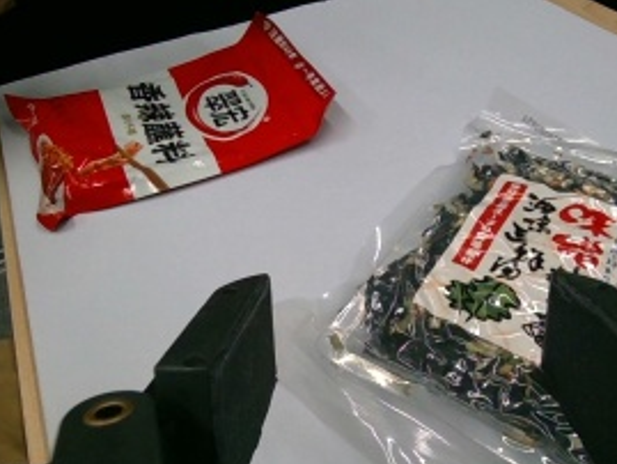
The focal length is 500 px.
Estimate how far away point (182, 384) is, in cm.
6.7
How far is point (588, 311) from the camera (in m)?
0.084
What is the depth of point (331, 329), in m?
0.243
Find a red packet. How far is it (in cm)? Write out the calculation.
Location: (134, 141)
Endpoints: (36, 160), (316, 70)
Size in pixels = sqrt((316 - 36)**2 + (160 - 70)**2) = 294 px
Physical size ~ 20.5 cm
Distance = focal length * physical size / size in pixels = 500 * 20.5 / 294 = 34.9 cm
